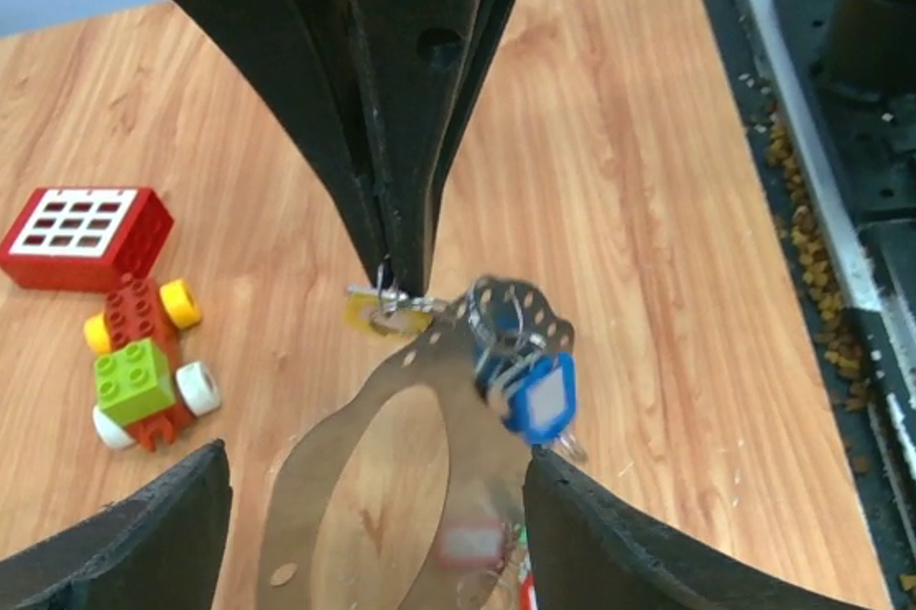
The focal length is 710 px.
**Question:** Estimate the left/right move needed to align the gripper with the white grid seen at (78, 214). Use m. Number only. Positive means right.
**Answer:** -0.194

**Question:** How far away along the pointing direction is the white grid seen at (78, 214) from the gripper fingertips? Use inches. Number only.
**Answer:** 11.1

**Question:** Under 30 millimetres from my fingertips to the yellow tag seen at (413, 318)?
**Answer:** no

